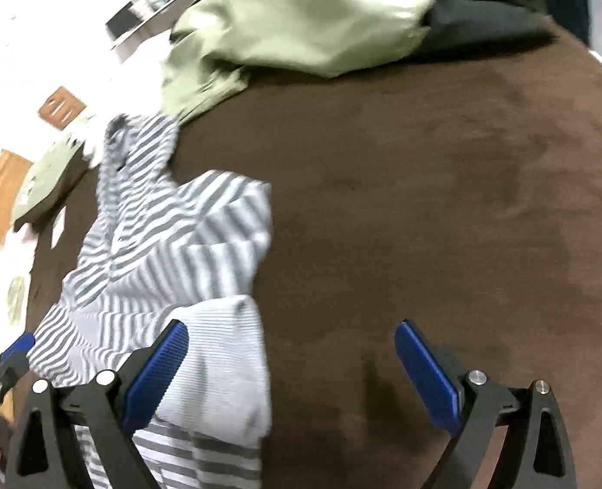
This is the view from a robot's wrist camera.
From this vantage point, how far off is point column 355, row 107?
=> 23.5 cm.
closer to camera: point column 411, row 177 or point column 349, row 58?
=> Looks like point column 411, row 177.
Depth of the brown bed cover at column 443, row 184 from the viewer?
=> About 16.6 cm from the camera.
